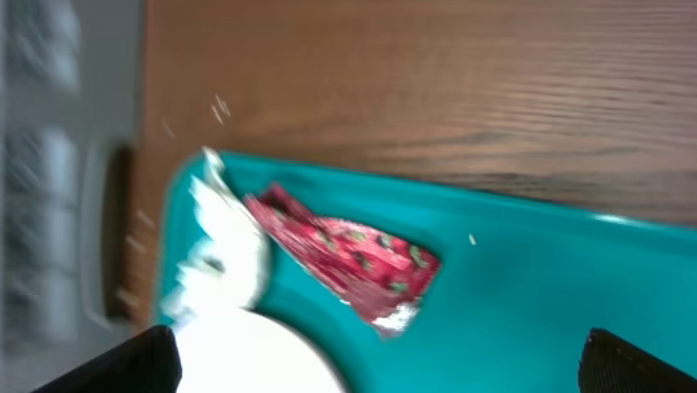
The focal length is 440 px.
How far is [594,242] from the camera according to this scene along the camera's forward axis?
0.759 ft

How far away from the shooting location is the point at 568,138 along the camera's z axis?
240mm

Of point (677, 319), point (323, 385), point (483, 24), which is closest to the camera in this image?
point (677, 319)

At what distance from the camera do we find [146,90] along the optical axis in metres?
0.385

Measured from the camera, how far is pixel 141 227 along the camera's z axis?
392mm

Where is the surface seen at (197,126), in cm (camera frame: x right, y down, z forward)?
(-12.2, -5.7, 36.1)

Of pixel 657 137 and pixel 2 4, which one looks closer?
pixel 657 137

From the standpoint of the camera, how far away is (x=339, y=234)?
290 millimetres

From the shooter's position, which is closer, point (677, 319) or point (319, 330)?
point (677, 319)

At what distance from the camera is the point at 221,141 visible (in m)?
0.350

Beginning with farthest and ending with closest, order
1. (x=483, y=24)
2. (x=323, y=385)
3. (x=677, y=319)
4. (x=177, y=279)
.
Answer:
(x=177, y=279)
(x=323, y=385)
(x=483, y=24)
(x=677, y=319)

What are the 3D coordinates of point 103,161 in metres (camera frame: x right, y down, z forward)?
(-0.196, -0.028, 0.360)

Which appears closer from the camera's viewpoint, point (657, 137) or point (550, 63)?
point (657, 137)

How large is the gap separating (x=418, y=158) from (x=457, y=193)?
0.123 ft

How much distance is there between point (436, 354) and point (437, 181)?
110 mm

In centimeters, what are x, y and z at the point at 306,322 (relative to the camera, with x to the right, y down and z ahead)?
(-3.0, 9.0, 31.5)

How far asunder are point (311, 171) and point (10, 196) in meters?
0.208

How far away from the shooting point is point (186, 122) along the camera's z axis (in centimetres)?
36.6

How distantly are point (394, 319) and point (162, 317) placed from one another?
8.00 inches

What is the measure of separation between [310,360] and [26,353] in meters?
0.205

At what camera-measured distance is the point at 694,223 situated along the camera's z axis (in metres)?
0.213

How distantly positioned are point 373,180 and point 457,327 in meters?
0.106

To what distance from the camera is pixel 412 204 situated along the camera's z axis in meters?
0.277
